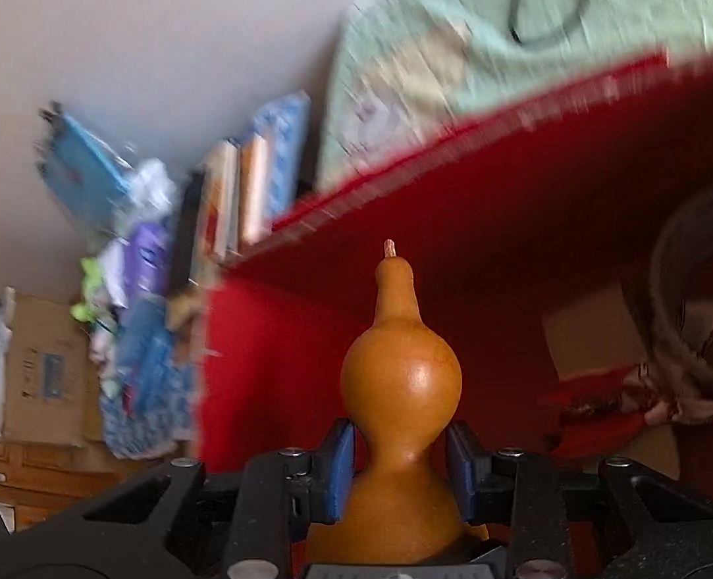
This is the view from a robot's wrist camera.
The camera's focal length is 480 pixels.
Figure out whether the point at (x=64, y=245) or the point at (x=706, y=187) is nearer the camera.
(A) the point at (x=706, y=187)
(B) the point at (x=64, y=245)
A
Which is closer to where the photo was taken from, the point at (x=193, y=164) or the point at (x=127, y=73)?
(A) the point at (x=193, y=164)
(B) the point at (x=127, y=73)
B
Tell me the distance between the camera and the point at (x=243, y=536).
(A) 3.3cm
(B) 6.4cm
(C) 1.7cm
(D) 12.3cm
B
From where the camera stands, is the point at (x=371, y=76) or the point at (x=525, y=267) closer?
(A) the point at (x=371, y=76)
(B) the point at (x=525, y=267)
B
